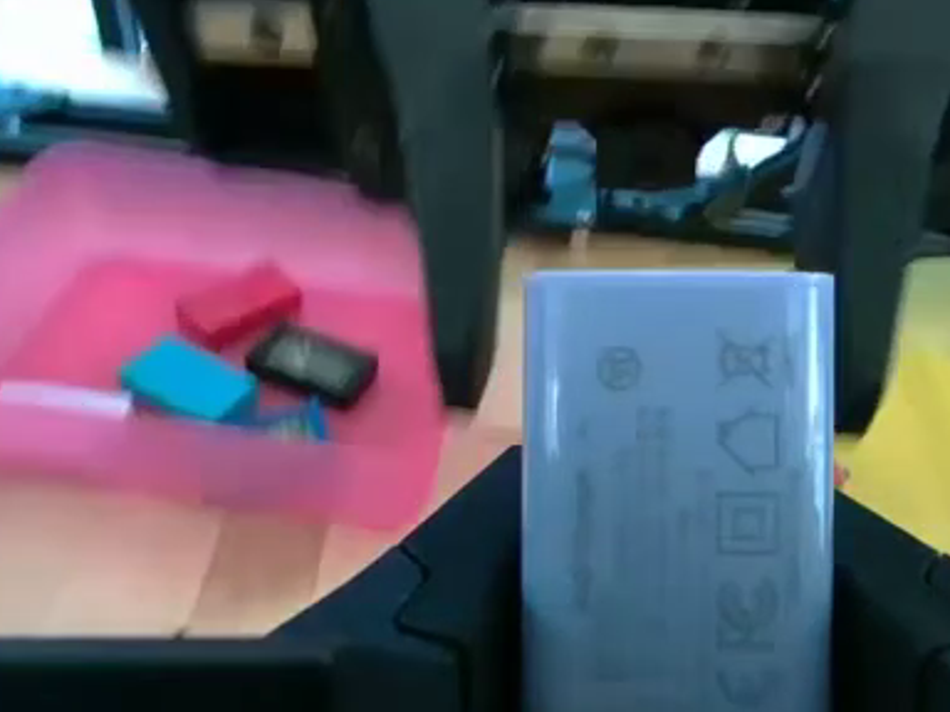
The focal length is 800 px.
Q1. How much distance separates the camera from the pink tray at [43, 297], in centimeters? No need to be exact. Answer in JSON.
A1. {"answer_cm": 44}

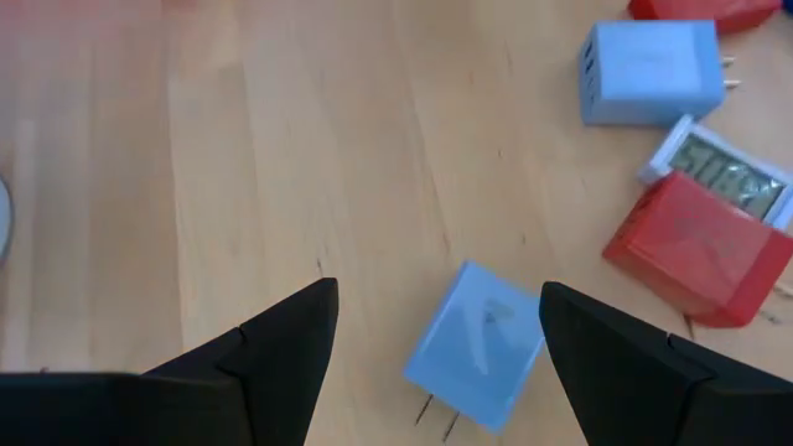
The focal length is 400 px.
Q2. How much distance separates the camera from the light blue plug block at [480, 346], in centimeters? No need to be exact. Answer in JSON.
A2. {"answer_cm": 16}

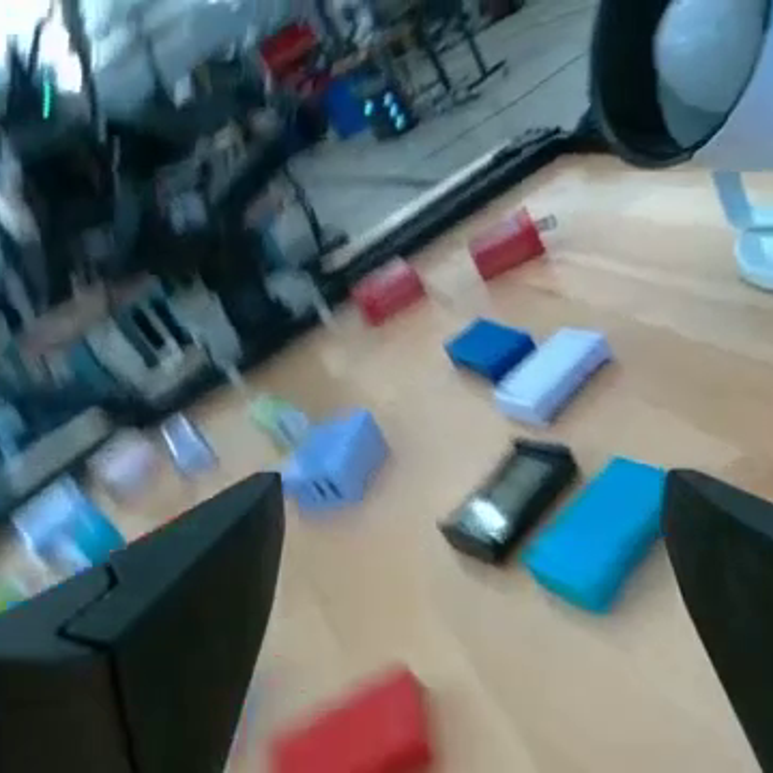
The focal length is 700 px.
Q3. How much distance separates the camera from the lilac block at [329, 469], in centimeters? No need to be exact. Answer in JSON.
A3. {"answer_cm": 39}

